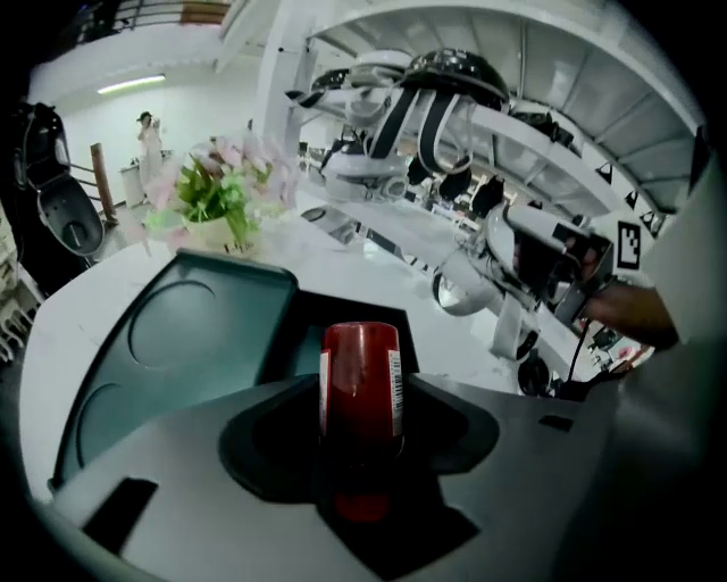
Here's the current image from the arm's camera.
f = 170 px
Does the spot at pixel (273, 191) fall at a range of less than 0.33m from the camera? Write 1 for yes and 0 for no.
1
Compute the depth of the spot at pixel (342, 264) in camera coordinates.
0.307m
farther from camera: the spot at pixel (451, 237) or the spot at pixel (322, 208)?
The spot at pixel (322, 208)
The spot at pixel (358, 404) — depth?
0.077m
